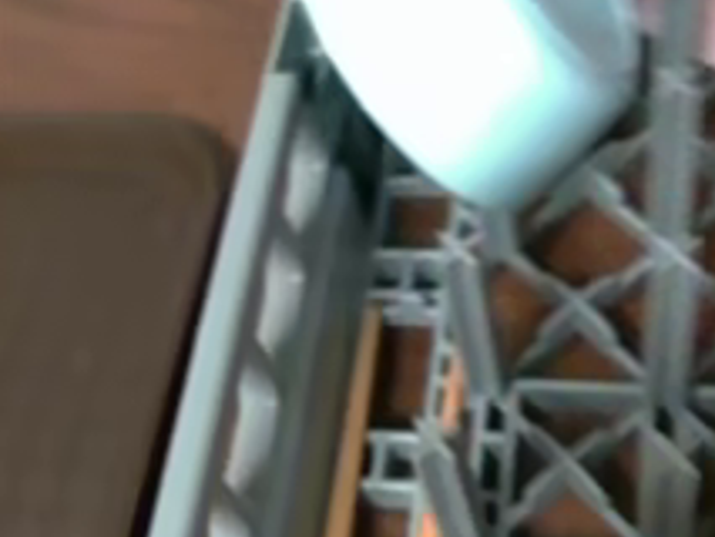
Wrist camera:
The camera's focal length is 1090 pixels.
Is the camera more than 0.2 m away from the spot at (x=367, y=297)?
yep
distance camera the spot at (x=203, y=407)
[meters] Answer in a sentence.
Along the camera's viewing axis, the spot at (x=203, y=407) is 0.255 m out.
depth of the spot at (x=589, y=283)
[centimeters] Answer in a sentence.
The spot at (x=589, y=283) appears at a camera distance of 35.4 cm.
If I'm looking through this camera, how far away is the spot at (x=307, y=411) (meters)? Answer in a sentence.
The spot at (x=307, y=411) has a depth from the camera of 0.309 m.
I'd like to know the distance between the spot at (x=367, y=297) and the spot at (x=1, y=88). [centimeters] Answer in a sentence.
The distance of the spot at (x=367, y=297) from the spot at (x=1, y=88) is about 21.3 cm.
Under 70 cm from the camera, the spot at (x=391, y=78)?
yep
